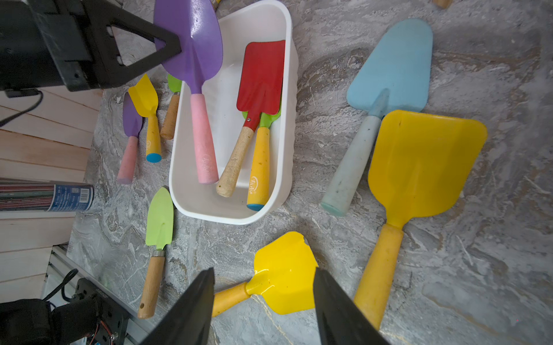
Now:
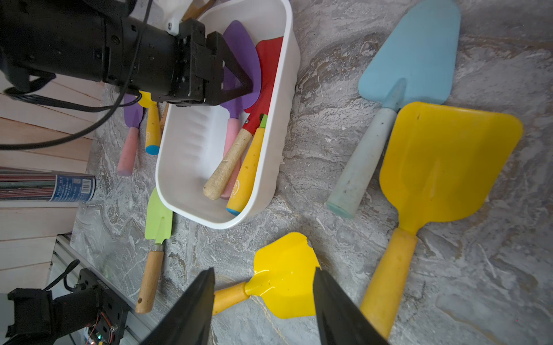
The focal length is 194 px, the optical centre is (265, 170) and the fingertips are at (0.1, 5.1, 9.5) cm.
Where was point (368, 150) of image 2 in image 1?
[357, 154]
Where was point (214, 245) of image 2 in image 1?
[214, 248]
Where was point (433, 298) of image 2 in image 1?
[419, 287]
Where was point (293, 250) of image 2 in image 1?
[291, 249]
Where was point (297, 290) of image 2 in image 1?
[296, 286]
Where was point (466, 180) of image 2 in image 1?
[443, 179]
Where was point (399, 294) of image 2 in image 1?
[388, 284]
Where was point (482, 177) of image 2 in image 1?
[456, 175]
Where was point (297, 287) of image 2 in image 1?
[296, 283]
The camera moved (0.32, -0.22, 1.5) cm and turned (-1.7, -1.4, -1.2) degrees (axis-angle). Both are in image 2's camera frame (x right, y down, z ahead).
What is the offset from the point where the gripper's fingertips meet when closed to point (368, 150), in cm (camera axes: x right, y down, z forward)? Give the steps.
Same point in image 1: (357, 154)
Lens distortion: small
Without the rotation = (357, 154) rotated by (1.7, 1.4, 1.2) degrees = (364, 150)
Shift in x = 364 - 368 = -4 px, too small to triangulate
Depth ≈ 17.4 cm
Right of the camera ≈ 9.3 cm
Down from the camera ≈ -1.6 cm
Offset = (right, down, depth) - fingertips = (9.3, -1.6, 17.4) - (0.1, 5.1, 9.5) = (9.2, -6.7, 7.9) cm
Between the fingers? no
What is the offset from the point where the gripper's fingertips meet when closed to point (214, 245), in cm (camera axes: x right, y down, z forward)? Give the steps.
Same point in image 1: (214, 248)
Lens distortion: small
Without the rotation = (214, 248) rotated by (1.7, 1.4, 1.2) degrees = (218, 240)
Shift in y = 240 - 245 = -5 px, too small to triangulate
Depth ≈ 27.8 cm
Right of the camera ≈ -7.4 cm
Down from the camera ≈ 10.1 cm
Offset = (right, down, depth) - fingertips = (-7.4, 10.1, 27.8) - (0.1, 5.1, 9.5) = (-7.5, 5.0, 18.3) cm
Between the fingers? no
